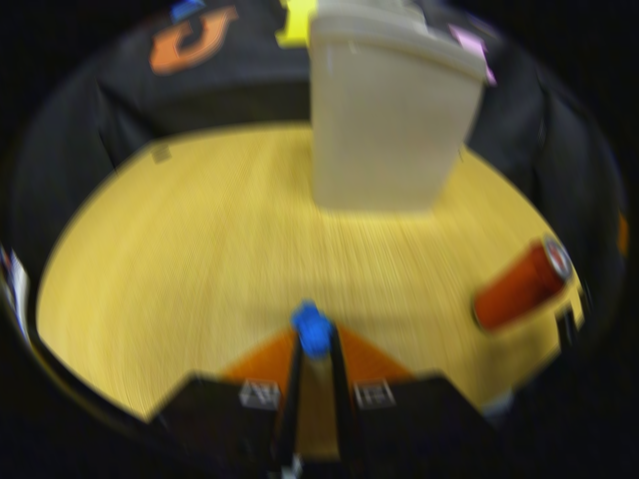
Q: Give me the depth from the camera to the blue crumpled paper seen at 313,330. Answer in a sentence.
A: The blue crumpled paper seen at 313,330 sits about 12.6 cm away.
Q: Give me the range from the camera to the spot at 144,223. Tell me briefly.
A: Estimated at 21.8 cm.
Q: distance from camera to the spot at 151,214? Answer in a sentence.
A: I'd say 23.2 cm.
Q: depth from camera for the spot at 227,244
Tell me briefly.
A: Somewhere near 20.0 cm.
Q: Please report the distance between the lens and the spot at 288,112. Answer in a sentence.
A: It's about 45.0 cm away.
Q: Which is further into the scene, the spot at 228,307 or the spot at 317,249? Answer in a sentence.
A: The spot at 317,249, it's more distant.
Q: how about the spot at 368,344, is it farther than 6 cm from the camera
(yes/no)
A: Yes
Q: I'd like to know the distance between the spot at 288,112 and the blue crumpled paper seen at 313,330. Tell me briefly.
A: 54.6 cm or so.
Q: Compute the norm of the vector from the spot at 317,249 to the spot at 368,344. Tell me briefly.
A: Roughly 11.3 cm.
